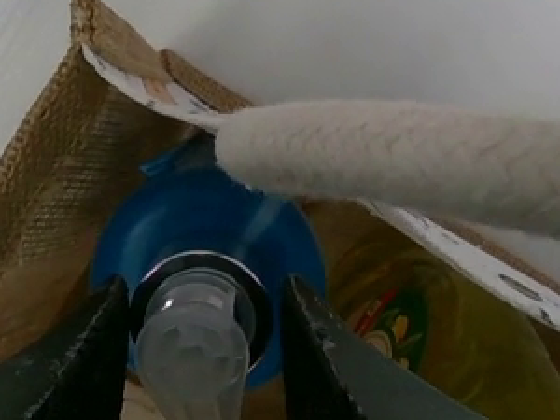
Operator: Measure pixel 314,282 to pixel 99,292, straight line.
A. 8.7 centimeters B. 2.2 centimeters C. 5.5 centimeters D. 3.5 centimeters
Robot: C. 5.5 centimeters
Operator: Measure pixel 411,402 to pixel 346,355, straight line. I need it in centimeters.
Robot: 1.7 centimeters
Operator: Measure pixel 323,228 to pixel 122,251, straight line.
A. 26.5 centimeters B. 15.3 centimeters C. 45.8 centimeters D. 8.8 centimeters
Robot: B. 15.3 centimeters
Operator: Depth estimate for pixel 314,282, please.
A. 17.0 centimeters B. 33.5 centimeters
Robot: A. 17.0 centimeters
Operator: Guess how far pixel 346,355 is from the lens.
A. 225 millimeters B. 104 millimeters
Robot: B. 104 millimeters
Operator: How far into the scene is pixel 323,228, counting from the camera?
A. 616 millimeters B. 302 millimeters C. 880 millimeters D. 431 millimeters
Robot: B. 302 millimeters
